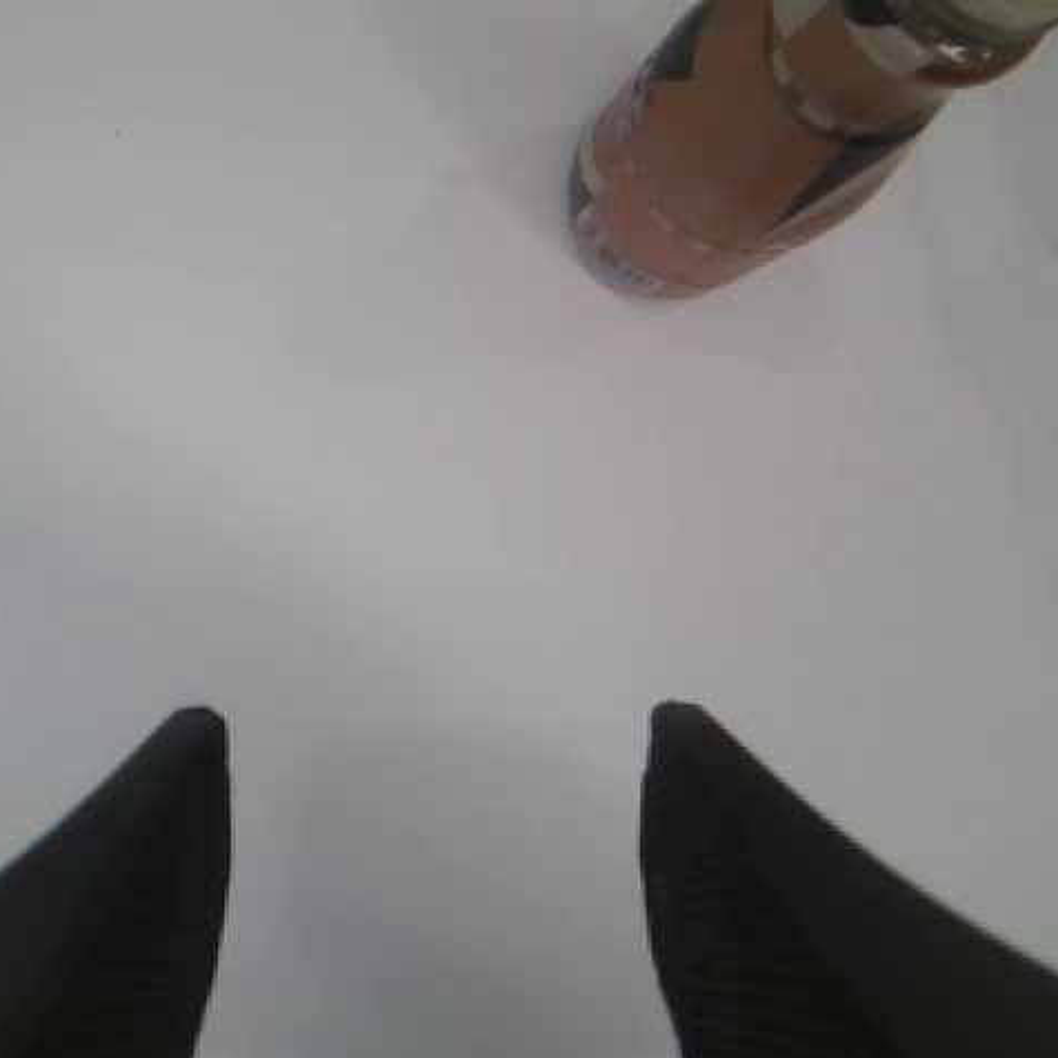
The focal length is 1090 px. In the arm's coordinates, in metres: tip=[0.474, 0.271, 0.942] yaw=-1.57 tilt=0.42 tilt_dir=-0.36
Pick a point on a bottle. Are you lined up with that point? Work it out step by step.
Bottle: at (770, 112)
Spot straight below the gripper: (329, 630)
Error right in the image: about 0.074 m
Error up in the image: about 0.106 m
Image right, in the arm's axes = (cos(yaw), sin(yaw)) = (cos(-1.57), sin(-1.57)) = (0.001, -1.000)
Image up, in the arm's axes = (-sin(yaw), cos(yaw)) = (1.000, 0.001)
Move = error right * image right + error up * image up = 0.074 * (0.001, -1.000) + 0.106 * (1.000, 0.001) = (0.106, -0.074) m
Target = tip + move = (0.474, 0.271) + (0.106, -0.074) = (0.580, 0.197) m
Distance to move = sqrt(0.106^2 + (-0.074)^2) = 0.129 m
Lined up (within 0.02 m)? 0.129 >= 0.02, so no
